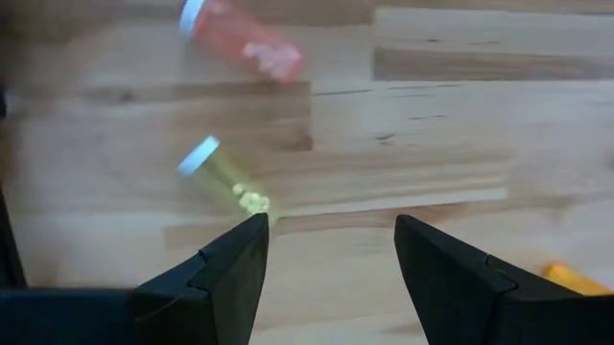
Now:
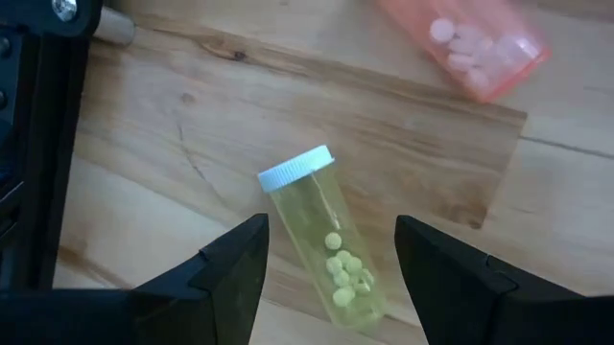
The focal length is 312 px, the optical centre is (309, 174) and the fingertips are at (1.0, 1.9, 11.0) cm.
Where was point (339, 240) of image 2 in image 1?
[240, 187]
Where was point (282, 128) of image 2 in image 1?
[178, 134]
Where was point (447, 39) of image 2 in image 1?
[254, 56]
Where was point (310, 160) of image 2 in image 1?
[206, 147]
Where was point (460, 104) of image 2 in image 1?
[274, 88]
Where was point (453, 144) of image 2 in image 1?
[280, 110]
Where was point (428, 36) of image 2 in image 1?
[243, 55]
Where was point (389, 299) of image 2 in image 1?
[280, 207]
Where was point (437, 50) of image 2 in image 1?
[251, 62]
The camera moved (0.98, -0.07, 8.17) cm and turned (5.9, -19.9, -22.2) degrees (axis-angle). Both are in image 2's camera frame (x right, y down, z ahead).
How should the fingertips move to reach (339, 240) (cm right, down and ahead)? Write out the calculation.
Same point in image 1: (240, 187)
Lens distortion: small
Without the rotation = (240, 187) rotated by (-5.9, 19.9, 22.2) degrees = (341, 212)
Disparity in y = 212 - 240 = -28 px
Pixels from centre = 212 - 174 = 38 px
Depth = (focal length * move down - pixels from centre * move ahead) / disparity = (312 * (-0.07) - 38 * 8.17) / (-28) = (-21.84 - 310.46) / (-28) = -332.3 / (-28) = 11.9 cm
Right of the camera = (x - centre x) * depth / focal length = (339 - 309) * 11.9 / 312 = 1.1 cm
Down from the camera = (y - centre y) * depth / focal length = (240 - 174) * 11.9 / 312 = 2.5 cm
From the fingertips = (right, down, depth) - fingertips = (1.1, 2.5, 11.9) - (1.0, 1.9, 11.0) = (0.1, 0.6, 0.9) cm
Would the fingertips close on that exact spot? maybe
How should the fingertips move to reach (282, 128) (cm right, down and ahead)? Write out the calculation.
Same point in image 1: (178, 134)
Lens distortion: small
Without the rotation = (178, 134) rotated by (-5.9, 19.9, 22.2) degrees = (308, 145)
Disparity in x = 308 - 282 = 26 px
Pixels from centre = 308 - 309 = -1 px
Depth = (focal length * move right - pixels from centre * move ahead) / disparity = (312 * 0.98 - (-1) * 8.17) / 26 = (305.76 - (-8.17)) / 26 = 313.93 / 26 = 12.1 cm
Right of the camera = (x - centre x) * depth / focal length = (282 - 309) * 12.1 / 312 = -1.0 cm
Down from the camera = (y - centre y) * depth / focal length = (128 - 174) * 12.1 / 312 = -1.8 cm
From the fingertips = (right, down, depth) - fingertips = (-1.0, -1.8, 12.1) - (1.0, 1.9, 11.0) = (-2.0, -3.7, 1.1) cm
Would the fingertips close on that exact spot? no
